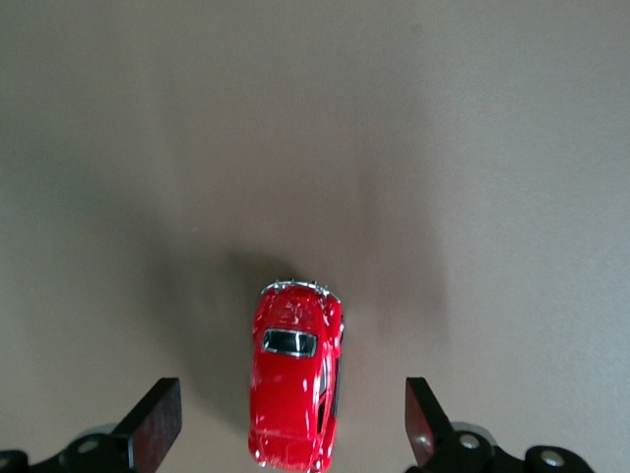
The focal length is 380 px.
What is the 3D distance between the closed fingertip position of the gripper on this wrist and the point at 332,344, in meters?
0.024

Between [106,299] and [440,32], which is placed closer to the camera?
[440,32]

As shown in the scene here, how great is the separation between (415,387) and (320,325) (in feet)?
0.160

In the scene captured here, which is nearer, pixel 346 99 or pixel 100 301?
pixel 346 99

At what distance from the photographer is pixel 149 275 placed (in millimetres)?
210

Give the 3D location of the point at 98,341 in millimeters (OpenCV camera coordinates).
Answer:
(-131, 60, 227)

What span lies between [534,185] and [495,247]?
1.22 inches

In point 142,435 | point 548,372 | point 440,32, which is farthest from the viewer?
point 548,372

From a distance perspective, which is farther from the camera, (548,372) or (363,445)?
(363,445)

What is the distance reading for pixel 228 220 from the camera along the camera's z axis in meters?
0.194

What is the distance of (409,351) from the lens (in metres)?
0.191

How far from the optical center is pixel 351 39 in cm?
16.5

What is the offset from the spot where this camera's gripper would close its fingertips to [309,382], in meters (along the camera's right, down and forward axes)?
(0.007, -0.001, 0.000)

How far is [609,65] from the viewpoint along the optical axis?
149 millimetres

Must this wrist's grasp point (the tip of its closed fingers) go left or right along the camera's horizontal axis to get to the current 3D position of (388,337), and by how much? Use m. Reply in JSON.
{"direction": "right", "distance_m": 0.046}

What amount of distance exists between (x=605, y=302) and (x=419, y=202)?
93 mm

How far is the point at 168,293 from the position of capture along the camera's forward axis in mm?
210

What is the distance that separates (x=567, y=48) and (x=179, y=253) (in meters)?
0.199

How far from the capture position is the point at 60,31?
0.189 m

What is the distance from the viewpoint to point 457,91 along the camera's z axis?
0.529 ft

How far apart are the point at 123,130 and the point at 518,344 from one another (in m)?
0.222

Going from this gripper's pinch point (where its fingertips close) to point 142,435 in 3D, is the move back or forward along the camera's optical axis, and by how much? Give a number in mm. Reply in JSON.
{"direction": "back", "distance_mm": 46}

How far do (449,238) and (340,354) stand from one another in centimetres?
7.5

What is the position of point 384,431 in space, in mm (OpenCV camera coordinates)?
(36, 102, 204)

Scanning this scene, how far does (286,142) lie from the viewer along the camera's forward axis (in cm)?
18.0

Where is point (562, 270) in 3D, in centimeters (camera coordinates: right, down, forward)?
(10.9, 1.3, 16.9)

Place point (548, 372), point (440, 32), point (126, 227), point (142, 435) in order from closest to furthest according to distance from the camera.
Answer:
point (142, 435)
point (440, 32)
point (548, 372)
point (126, 227)
